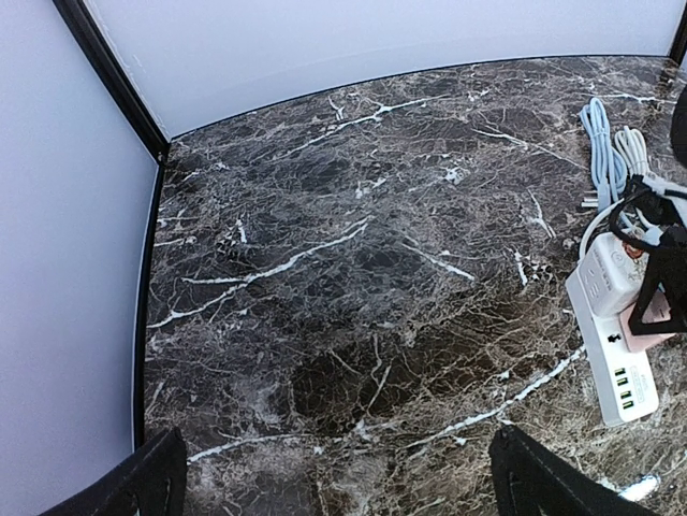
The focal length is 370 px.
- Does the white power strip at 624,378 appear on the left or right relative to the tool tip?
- right
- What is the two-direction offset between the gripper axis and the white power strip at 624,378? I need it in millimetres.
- right: 250 millimetres, then down: 106 millimetres
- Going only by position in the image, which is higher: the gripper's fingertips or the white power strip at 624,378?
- the white power strip at 624,378
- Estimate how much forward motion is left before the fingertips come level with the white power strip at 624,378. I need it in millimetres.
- 116 millimetres
